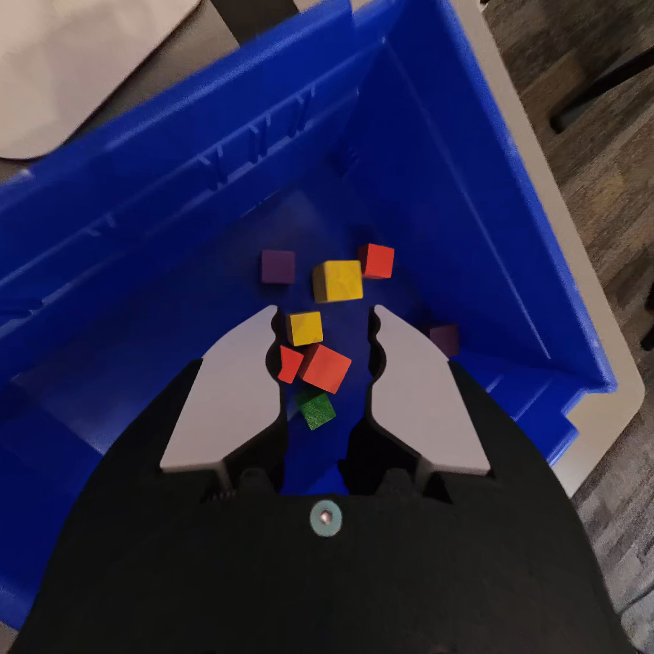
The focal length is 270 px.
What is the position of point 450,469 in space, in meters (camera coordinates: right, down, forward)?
(0.028, 0.032, 0.061)

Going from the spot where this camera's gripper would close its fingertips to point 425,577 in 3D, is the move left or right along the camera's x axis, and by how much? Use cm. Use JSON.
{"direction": "right", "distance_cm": 1.6}

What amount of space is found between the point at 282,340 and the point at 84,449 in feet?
0.438

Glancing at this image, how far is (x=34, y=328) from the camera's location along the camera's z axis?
0.410 feet

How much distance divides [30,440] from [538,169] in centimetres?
42.8

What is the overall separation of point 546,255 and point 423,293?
9.6 centimetres

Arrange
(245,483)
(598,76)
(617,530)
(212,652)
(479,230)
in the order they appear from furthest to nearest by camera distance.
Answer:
(617,530)
(598,76)
(479,230)
(245,483)
(212,652)

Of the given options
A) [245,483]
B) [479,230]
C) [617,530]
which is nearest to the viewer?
[245,483]

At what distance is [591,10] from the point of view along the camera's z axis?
3.870 feet

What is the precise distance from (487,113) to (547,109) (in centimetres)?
159.9

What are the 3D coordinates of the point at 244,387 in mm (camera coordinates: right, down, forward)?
(-24, 18, 81)

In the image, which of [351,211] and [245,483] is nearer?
[245,483]

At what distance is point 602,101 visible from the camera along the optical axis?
4.113 ft

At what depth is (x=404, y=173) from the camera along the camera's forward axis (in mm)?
158

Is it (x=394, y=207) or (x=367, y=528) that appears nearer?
(x=367, y=528)

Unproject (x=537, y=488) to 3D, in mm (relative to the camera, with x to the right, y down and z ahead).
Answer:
(45, 34, 58)

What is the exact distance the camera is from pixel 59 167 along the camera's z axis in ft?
0.236

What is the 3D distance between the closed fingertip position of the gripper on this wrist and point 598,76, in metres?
1.975

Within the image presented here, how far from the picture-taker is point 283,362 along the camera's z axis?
0.173m

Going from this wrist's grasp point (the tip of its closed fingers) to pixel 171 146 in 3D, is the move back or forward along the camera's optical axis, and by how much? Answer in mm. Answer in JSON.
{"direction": "back", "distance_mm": 55}

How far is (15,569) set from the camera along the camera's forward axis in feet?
0.405

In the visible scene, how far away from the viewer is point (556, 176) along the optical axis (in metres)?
1.216

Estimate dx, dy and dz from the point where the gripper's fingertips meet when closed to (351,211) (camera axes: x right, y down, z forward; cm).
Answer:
(1.8, -7.6, 5.6)

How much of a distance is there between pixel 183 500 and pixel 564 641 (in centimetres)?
6.4

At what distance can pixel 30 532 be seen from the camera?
136mm

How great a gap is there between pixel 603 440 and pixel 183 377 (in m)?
0.445

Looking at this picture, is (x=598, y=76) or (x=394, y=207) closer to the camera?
(x=394, y=207)
